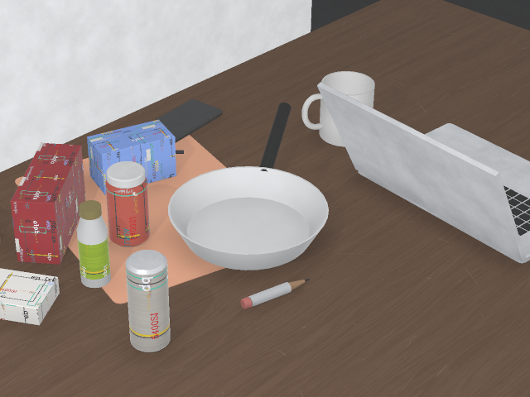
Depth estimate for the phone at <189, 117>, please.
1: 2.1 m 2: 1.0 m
1
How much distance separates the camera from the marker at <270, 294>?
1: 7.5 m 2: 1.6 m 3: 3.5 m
2
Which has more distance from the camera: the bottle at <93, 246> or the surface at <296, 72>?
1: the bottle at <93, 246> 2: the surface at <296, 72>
2
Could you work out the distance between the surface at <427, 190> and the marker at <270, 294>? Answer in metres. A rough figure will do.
0.3 m.
